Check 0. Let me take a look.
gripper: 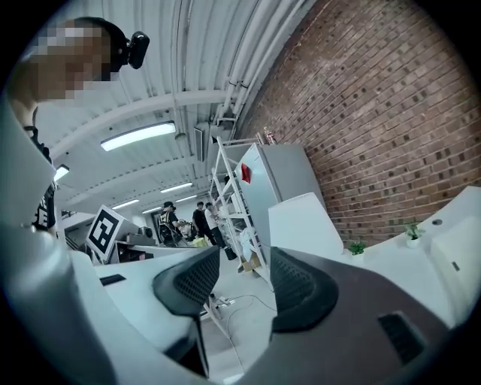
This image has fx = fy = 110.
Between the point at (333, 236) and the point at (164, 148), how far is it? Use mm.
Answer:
3211
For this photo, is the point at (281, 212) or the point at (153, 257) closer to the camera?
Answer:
point at (153, 257)
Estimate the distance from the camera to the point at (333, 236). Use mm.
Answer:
220
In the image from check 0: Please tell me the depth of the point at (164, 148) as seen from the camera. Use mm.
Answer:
2359
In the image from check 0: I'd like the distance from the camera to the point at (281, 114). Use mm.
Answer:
1147
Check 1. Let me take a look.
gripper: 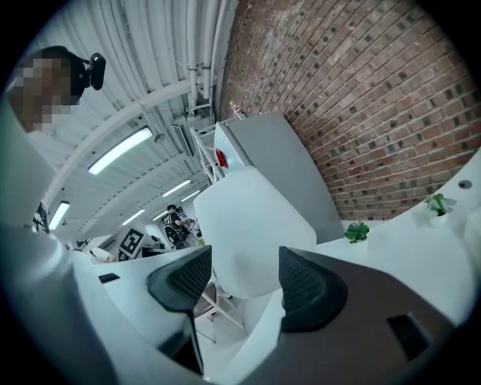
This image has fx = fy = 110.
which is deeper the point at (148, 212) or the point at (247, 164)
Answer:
point at (148, 212)
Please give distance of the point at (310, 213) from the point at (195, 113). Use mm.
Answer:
2136
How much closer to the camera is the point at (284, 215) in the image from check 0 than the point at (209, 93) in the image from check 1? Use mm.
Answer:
974
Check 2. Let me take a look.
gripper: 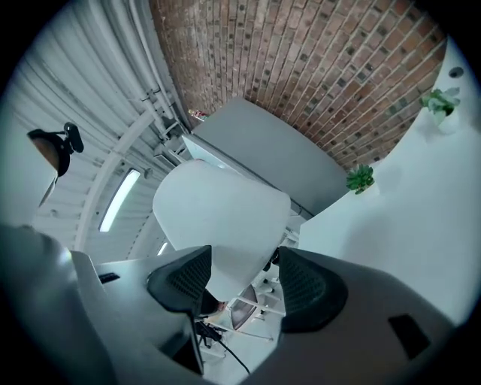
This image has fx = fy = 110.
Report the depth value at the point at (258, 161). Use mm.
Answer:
636
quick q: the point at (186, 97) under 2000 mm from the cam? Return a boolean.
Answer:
True
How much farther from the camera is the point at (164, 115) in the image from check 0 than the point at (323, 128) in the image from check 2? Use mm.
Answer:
872
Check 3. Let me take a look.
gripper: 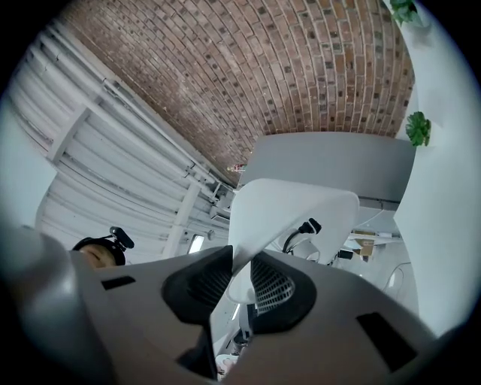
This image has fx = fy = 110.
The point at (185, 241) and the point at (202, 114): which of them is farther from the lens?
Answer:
point at (185, 241)
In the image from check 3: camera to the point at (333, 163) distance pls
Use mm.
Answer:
528
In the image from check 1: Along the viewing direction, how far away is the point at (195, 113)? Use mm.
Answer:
1621
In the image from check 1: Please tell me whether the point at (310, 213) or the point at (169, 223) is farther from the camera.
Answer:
point at (169, 223)
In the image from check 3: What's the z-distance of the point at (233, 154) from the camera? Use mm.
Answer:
1454
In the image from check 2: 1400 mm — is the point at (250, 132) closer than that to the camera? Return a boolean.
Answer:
True
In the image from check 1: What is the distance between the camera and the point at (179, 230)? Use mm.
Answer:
2044
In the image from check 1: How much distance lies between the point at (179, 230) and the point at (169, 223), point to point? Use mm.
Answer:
255
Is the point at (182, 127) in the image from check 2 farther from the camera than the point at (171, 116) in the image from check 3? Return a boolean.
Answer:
True
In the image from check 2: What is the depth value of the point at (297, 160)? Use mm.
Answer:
671
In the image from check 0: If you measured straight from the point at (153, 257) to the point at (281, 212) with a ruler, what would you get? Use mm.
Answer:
306
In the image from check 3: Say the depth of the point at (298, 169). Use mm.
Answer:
620
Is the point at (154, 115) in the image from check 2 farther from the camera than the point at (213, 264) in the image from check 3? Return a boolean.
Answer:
True
